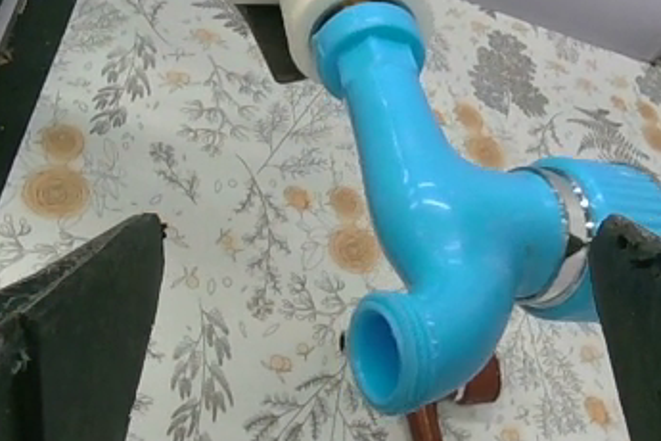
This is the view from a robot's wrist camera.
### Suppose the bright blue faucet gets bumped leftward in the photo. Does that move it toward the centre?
yes

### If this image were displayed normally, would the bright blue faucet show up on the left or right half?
right

